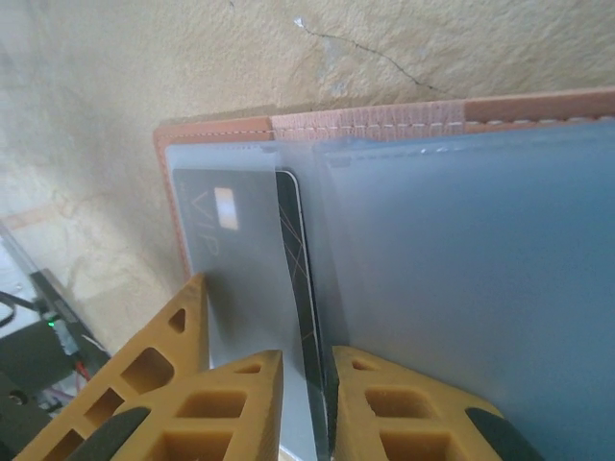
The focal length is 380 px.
**Distance of the spot at pixel 101,283 from the lens, in centimetres? Digits only.**
25.2

**Using depth, how far is the spot at pixel 356,283 from the dark VIP credit card @ 231,260, in centimetres? Digits only.**
4.4

**If you measured from the camera, would the dark VIP credit card @ 231,260 or the spot at pixel 68,233 be closer?**
dark VIP credit card @ 231,260

**is the spot at pixel 355,388 further away than 4 centimeters from cam**
Yep.

